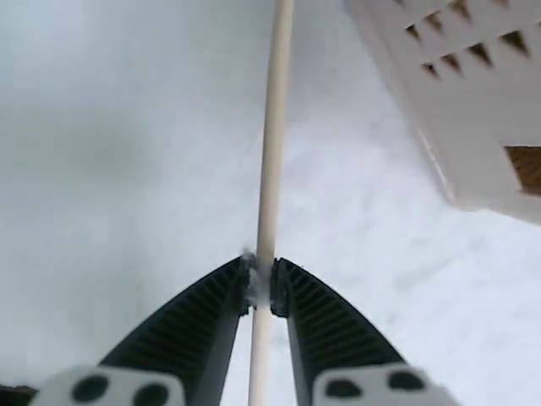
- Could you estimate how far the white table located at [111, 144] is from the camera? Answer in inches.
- Approximately 7.1in.
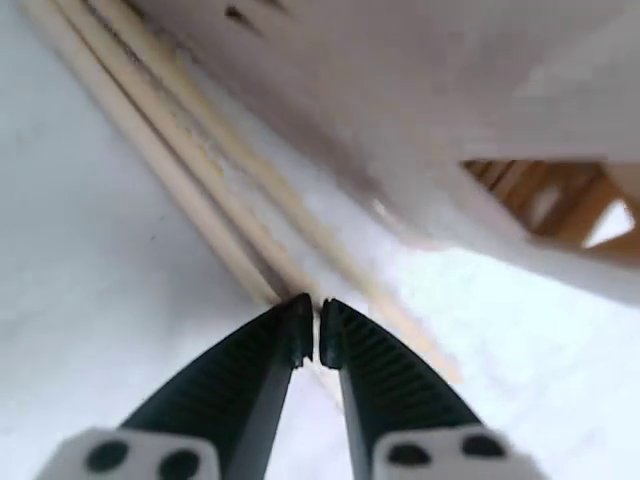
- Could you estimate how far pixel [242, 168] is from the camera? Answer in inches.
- Approximately 5.5in.
